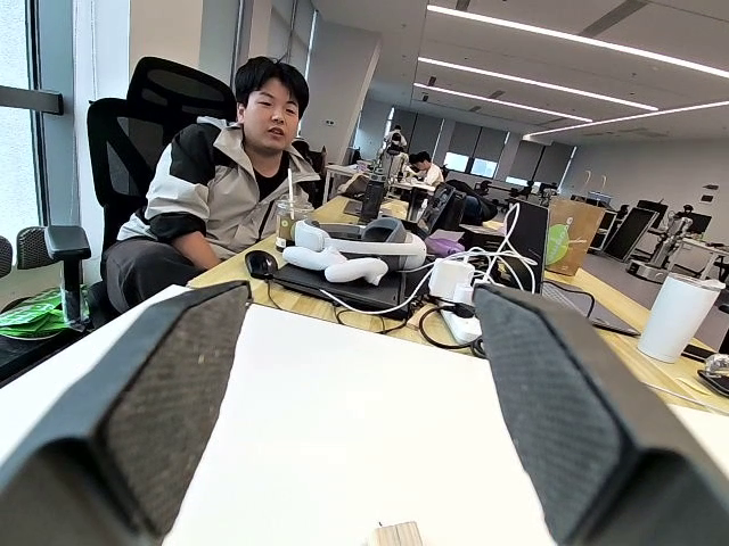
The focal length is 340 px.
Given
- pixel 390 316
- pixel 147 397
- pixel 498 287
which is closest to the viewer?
pixel 147 397

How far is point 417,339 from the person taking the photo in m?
0.587

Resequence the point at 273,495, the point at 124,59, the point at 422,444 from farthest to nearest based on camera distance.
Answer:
the point at 124,59, the point at 422,444, the point at 273,495

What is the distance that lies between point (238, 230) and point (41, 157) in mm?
1023

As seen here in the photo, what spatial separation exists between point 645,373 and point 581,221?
0.811 m

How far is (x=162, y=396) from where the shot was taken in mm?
63

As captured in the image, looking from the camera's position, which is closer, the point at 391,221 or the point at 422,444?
the point at 422,444

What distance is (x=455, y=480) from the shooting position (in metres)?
0.327

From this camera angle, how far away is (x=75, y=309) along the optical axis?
965 millimetres

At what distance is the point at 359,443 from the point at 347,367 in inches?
4.91

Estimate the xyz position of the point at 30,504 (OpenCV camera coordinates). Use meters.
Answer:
(-0.042, 0.029, 0.043)

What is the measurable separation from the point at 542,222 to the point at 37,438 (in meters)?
0.919

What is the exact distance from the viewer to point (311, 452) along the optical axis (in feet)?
1.066

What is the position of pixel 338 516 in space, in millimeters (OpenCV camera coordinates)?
(-18, 186, 273)

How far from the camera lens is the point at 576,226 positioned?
50.67 inches

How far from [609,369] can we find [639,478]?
0.015 m

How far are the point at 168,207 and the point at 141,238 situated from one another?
0.392 feet

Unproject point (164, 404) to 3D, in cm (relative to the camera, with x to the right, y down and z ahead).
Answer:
(-3.6, 2.3, 6.3)

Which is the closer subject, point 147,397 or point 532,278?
point 147,397

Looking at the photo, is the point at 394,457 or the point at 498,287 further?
the point at 394,457

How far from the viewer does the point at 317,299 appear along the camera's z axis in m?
0.653

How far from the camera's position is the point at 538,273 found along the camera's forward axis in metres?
0.768

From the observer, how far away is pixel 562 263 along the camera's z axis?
1339 millimetres
